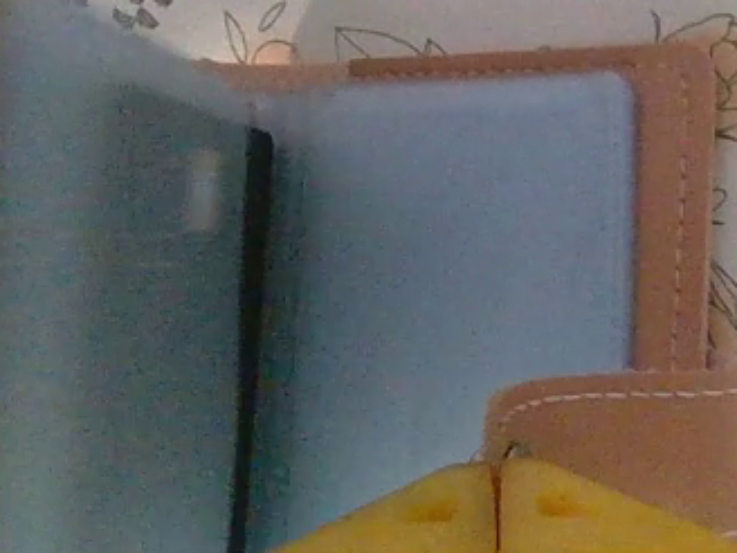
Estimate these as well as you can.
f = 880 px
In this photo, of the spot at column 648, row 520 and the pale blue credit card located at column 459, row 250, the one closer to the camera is the spot at column 648, row 520.
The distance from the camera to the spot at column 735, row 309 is 11.2 centimeters.
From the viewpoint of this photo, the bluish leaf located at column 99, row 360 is 10.7 centimeters away.
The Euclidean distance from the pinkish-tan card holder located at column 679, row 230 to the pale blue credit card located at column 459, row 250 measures 3.1 centimeters.
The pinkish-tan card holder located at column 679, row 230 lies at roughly 11.3 centimeters from the camera.
